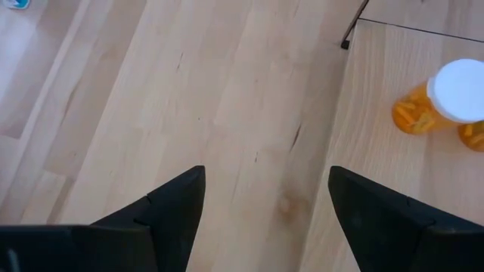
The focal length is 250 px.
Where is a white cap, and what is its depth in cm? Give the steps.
Position in the image: (456, 86)
Endpoints: (455, 60), (455, 121)
Span in the image = 121 - 60 = 61 px
Physical span ≈ 4.4 cm
Distance from the camera = focal length × physical span / span in the image = 250 × 4.4 / 61 = 18.0 cm
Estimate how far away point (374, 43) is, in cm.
24.9
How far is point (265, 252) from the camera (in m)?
0.264
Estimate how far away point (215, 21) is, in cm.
32.0
